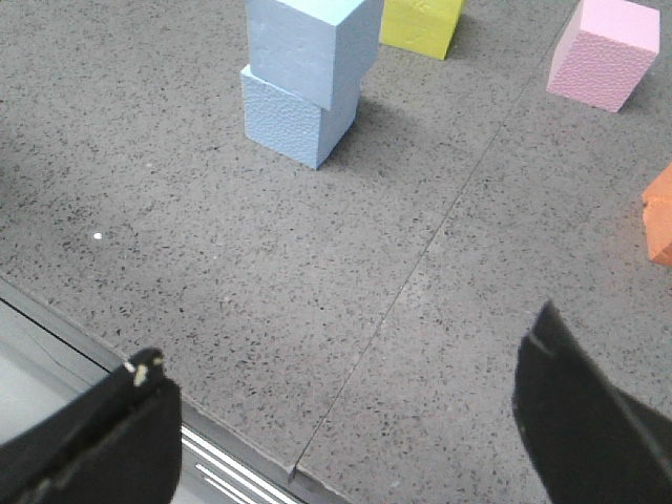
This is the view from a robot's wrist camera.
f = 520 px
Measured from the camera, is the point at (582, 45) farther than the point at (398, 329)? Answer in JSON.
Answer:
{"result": true}
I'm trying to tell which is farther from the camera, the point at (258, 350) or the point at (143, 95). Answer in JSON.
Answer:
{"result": "point at (143, 95)"}
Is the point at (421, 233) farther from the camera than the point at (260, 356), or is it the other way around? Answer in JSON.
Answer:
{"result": "point at (421, 233)"}
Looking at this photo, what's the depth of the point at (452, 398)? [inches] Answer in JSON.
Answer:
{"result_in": 11.2}
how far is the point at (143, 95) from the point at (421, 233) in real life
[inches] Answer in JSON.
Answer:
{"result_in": 9.2}
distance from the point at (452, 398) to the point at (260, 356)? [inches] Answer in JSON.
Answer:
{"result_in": 4.2}
